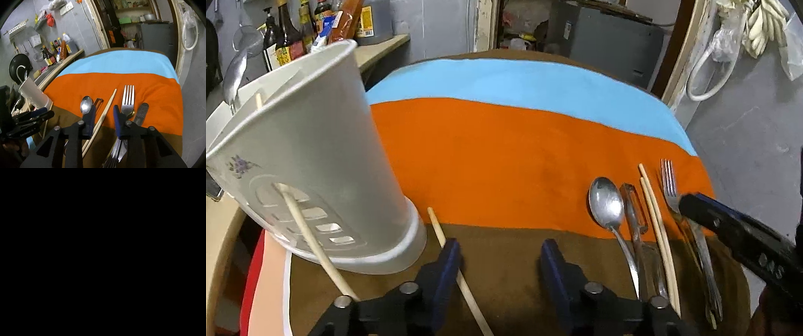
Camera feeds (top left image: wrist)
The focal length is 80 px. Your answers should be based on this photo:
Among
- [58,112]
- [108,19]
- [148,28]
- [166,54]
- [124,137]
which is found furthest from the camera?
[108,19]

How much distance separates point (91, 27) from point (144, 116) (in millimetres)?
717

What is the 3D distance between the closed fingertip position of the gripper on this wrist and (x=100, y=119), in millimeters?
30

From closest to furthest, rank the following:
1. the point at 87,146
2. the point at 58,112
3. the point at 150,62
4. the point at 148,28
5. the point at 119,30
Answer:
the point at 87,146 → the point at 58,112 → the point at 150,62 → the point at 148,28 → the point at 119,30

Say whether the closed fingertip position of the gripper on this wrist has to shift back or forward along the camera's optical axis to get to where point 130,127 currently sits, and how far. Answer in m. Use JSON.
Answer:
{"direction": "back", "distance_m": 0.058}

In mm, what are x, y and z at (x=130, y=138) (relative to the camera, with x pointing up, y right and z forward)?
(-45, 24, 57)

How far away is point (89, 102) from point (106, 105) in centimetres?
4.2

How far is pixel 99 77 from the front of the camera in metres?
0.24

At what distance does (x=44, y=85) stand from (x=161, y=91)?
1.888ft

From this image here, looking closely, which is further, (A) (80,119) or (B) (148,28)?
(B) (148,28)

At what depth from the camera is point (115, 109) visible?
0.366 feet

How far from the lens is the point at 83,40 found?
0.65 meters

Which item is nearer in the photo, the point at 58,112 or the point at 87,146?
the point at 87,146

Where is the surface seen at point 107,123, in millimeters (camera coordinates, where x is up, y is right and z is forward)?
(-67, 8, 136)

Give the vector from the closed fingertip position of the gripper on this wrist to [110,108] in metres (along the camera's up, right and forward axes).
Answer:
(-0.007, 0.013, 0.030)

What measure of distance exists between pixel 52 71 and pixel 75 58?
0.931 ft

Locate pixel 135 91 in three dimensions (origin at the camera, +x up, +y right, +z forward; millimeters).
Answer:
(-10, 73, 169)

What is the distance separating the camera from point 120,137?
63mm

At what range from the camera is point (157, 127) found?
3.97 inches

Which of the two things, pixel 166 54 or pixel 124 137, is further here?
pixel 166 54

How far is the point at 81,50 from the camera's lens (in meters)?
0.72

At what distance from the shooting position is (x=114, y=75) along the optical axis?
0.758ft

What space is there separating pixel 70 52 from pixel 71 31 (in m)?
0.23

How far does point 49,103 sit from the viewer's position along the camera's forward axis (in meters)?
0.22

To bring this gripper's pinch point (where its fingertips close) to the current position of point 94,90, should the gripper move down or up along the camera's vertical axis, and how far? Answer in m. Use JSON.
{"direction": "up", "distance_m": 0.027}

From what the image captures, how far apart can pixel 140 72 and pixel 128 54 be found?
121mm

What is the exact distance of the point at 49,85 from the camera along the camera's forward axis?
0.35m
